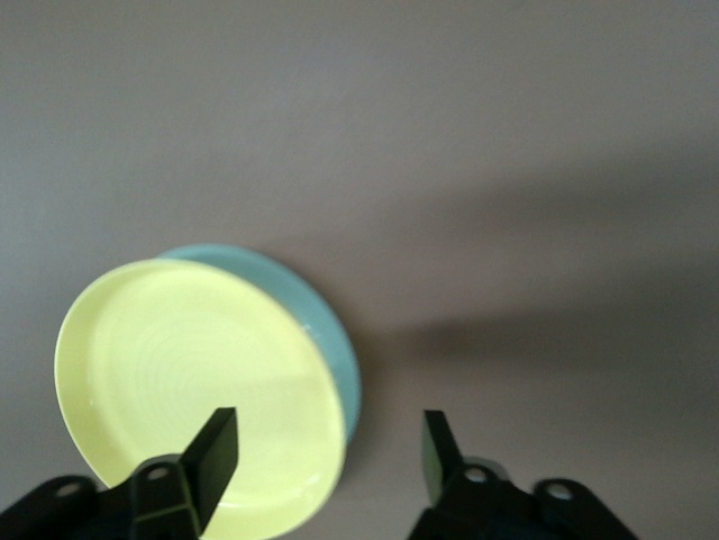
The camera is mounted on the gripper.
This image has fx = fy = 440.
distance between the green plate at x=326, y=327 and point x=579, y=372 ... 15 cm
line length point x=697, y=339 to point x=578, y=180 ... 11 cm
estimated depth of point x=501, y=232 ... 23 cm
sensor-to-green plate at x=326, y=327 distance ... 26 cm
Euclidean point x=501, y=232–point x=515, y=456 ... 14 cm
